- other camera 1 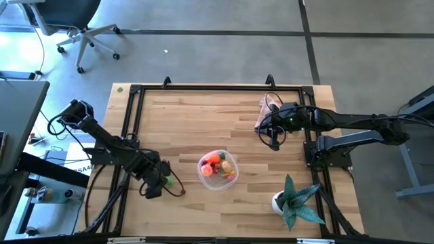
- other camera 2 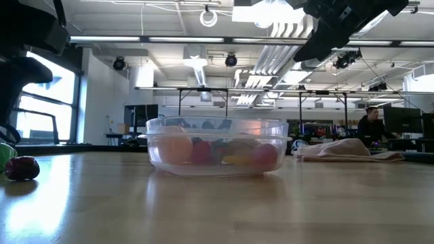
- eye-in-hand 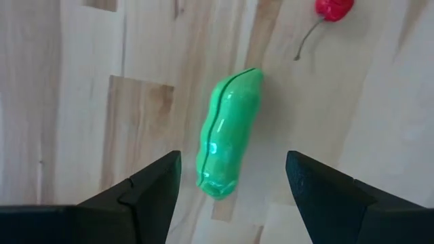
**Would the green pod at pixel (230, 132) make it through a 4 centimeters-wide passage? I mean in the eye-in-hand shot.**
Yep.

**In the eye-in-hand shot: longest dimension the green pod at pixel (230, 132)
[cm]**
Around 8.5 centimeters.

